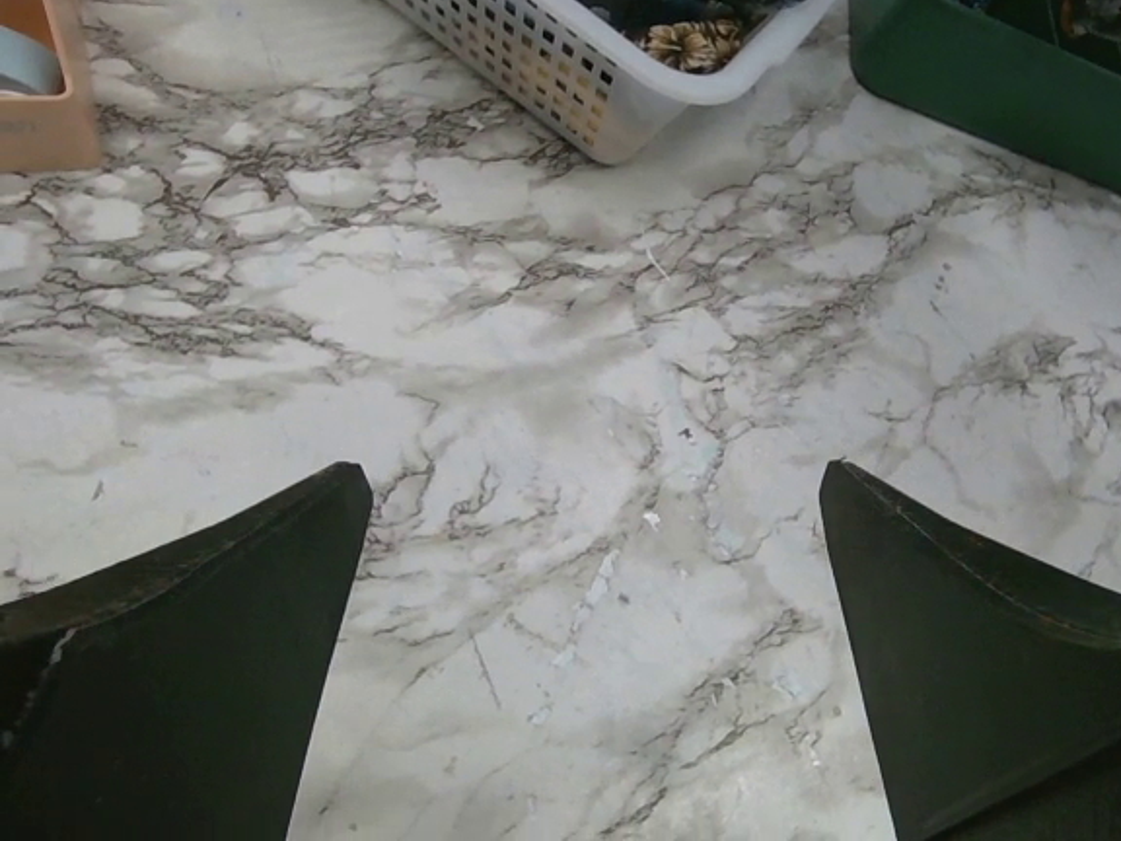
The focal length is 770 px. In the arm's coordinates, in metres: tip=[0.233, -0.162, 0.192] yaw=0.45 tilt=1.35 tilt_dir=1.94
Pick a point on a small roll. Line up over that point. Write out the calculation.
Small roll: at (36, 73)
Spot straight below the gripper: (459, 622)
Offset right in the picture: about -0.190 m
Offset up in the picture: about 0.189 m
Picture right, in the arm's axes = (cos(yaw), sin(yaw)) = (cos(0.45), sin(0.45)) = (0.900, 0.435)
Picture up, in the arm's axes = (-sin(yaw), cos(yaw)) = (-0.435, 0.900)
Move = offset right * picture right + offset up * picture up = -0.190 * (0.900, 0.435) + 0.189 * (-0.435, 0.900) = (-0.253, 0.087) m
New position = tip + move = (0.233, -0.162) + (-0.253, 0.087) = (-0.020, -0.075) m
Length of the move = sqrt((-0.253)^2 + 0.087^2) = 0.268 m
Lined up already (within 0.02 m)? 0.268 >= 0.02, so no
